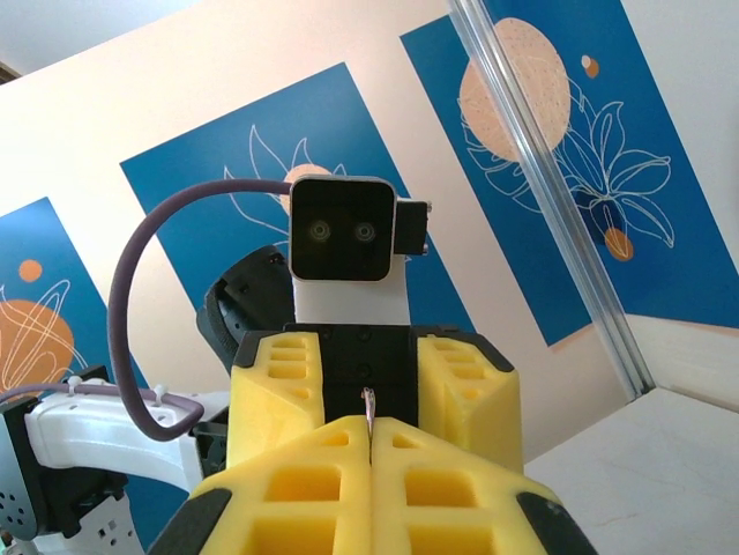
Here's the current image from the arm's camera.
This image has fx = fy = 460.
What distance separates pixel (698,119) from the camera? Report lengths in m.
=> 0.509 m.
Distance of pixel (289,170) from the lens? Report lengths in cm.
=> 76.9 cm.
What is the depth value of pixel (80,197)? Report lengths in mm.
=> 729 mm.
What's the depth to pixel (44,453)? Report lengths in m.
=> 0.359 m.
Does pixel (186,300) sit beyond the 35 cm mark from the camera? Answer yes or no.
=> Yes.
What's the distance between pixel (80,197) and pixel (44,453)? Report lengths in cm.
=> 50.4 cm.
